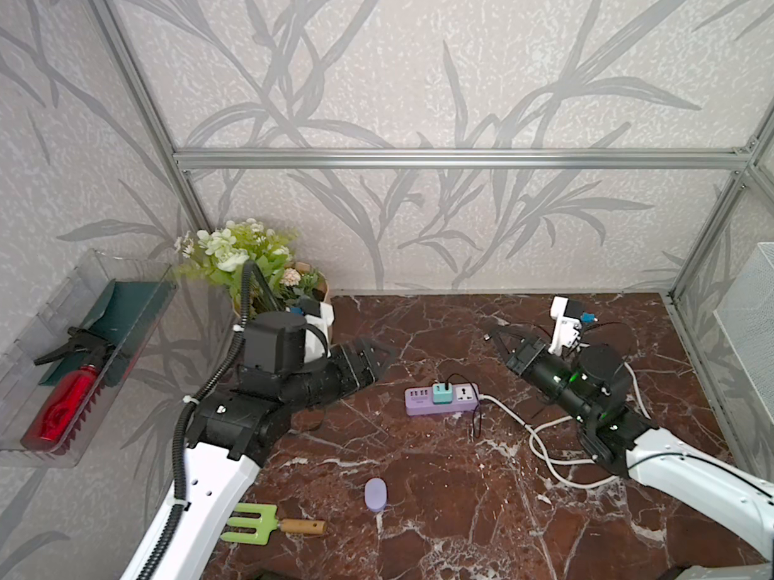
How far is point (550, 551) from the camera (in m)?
0.823
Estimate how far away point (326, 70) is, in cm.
85.0
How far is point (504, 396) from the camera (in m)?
1.033
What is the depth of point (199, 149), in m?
0.952
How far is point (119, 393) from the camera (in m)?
0.657
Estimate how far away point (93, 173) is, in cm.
76.9
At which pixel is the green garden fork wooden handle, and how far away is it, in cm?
(287, 526), 83.5 cm
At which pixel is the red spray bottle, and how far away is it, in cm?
(68, 409), 60.0 cm
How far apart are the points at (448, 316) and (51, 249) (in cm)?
78.5
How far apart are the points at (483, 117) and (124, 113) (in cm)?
66.5
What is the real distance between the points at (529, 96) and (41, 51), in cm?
78.4
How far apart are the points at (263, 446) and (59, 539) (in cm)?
48.4
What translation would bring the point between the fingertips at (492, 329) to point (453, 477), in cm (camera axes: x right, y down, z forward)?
-5.8, 29.1, 16.0
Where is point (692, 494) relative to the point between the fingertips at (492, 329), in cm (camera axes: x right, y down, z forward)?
19.8, 18.9, -23.2
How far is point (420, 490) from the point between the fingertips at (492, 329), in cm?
36.5
